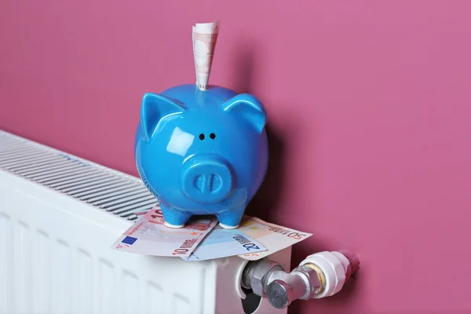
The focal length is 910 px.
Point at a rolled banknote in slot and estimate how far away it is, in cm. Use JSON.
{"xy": [204, 51], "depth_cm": 79.2}
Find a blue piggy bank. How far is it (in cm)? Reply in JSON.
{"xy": [201, 151], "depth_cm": 74.4}
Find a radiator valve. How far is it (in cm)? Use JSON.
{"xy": [301, 278], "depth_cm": 74.4}
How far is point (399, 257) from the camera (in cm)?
76.1
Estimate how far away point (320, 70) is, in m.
0.784
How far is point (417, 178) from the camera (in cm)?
74.0
